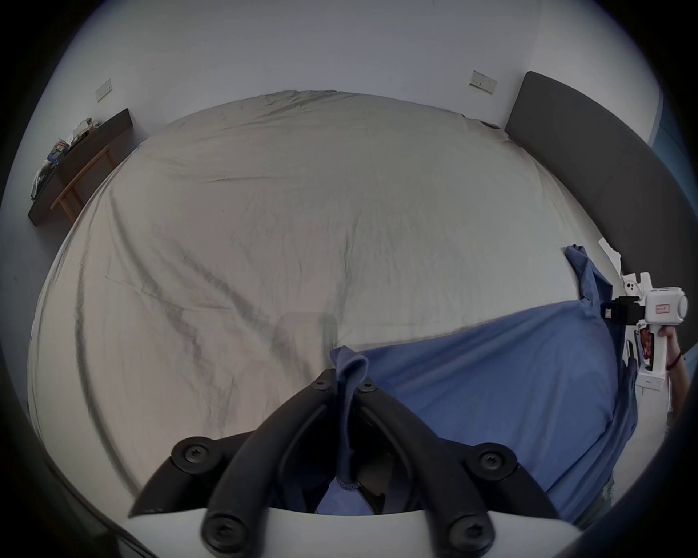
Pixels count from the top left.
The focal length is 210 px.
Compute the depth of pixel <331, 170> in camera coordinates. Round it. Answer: Looks like 0.29 m.
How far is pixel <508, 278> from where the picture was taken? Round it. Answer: The depth is 0.21 m.
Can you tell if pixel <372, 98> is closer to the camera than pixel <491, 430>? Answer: No
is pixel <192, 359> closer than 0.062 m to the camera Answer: No
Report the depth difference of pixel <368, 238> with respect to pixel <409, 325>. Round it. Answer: 0.05 m more distance.
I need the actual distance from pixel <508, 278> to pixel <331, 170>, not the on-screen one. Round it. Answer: My estimate is 0.29 m.
